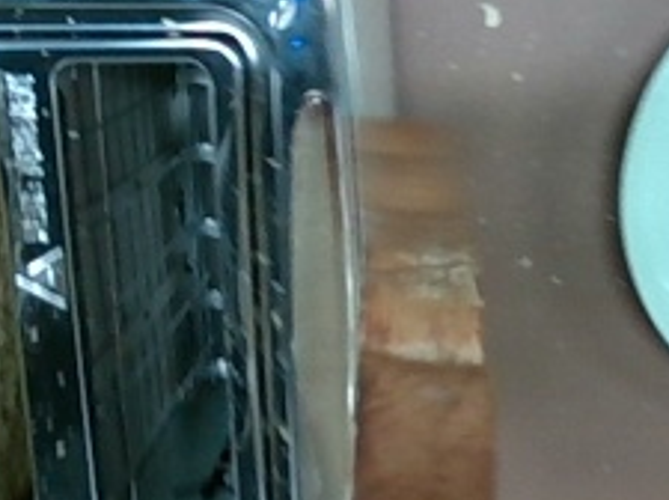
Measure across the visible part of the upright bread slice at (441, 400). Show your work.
Real size ≈ 1.7 cm
Endpoints: (355, 400), (495, 400)
Apparent size = 495 - 355 = 140 px
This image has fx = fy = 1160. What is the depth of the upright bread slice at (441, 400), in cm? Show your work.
Depth = focal length * real size / apparent size = 1160 * 1.7 / 140 = 14.1 cm
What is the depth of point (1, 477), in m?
0.310
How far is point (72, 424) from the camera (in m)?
0.291
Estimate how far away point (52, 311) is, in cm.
28.1
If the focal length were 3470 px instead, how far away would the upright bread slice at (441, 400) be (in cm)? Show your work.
Depth = focal length * real size / apparent size = 3470 * 1.7 / 140 = 42.1 cm
